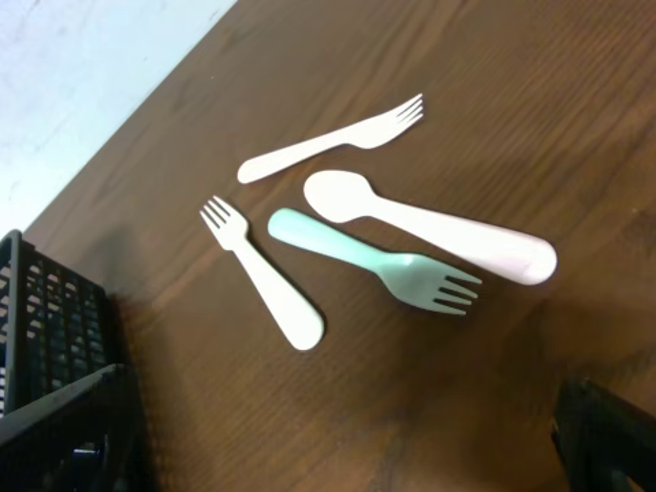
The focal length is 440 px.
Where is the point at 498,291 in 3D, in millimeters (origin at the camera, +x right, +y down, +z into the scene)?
(78, 21, 199)

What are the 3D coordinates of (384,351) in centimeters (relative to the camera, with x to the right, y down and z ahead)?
(2.8, 5.2, 21.9)

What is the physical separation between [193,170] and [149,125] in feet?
0.52

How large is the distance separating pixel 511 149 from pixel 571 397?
16.9cm

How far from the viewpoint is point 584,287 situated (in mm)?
179

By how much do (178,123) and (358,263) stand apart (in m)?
0.33

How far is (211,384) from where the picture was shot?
0.28 m

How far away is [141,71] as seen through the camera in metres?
0.56

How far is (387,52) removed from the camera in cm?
32.8

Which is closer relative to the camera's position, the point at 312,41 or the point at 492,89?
the point at 492,89

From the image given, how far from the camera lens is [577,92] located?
221 mm

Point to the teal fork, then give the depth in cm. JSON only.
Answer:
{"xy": [369, 257], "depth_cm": 24.9}

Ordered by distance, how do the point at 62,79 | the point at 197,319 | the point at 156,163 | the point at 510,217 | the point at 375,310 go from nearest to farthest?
1. the point at 510,217
2. the point at 375,310
3. the point at 197,319
4. the point at 156,163
5. the point at 62,79

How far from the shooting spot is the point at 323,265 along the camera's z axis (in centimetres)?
26.9

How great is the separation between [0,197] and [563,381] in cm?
65.8

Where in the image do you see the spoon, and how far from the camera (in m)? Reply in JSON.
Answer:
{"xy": [438, 234], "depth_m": 0.230}

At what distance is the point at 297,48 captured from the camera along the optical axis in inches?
16.06

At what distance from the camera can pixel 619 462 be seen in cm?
7.3

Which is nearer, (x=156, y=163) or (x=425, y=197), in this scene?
(x=425, y=197)
